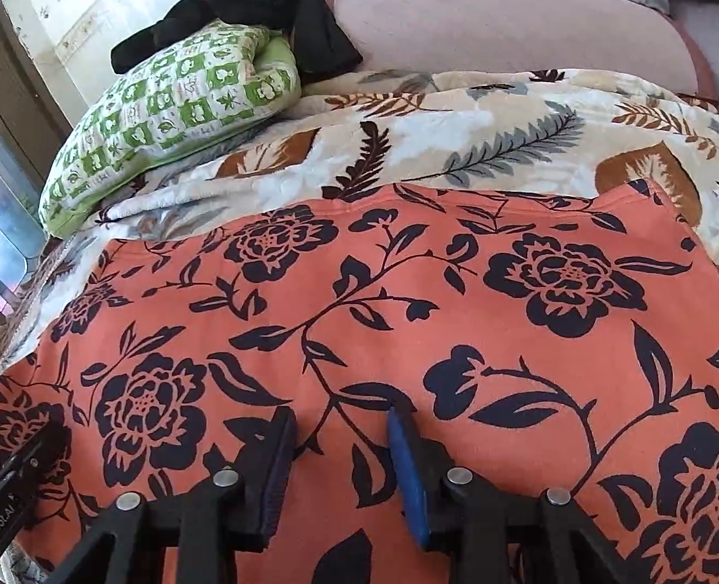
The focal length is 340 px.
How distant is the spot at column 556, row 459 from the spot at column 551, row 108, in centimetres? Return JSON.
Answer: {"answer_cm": 37.6}
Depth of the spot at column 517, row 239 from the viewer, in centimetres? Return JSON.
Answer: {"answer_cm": 16.2}
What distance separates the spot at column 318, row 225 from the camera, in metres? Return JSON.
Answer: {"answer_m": 0.205}
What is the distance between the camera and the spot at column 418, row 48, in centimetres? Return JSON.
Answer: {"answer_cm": 38.1}
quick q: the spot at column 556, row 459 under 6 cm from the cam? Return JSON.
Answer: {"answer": false}
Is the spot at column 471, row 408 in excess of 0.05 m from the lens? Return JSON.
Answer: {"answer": true}
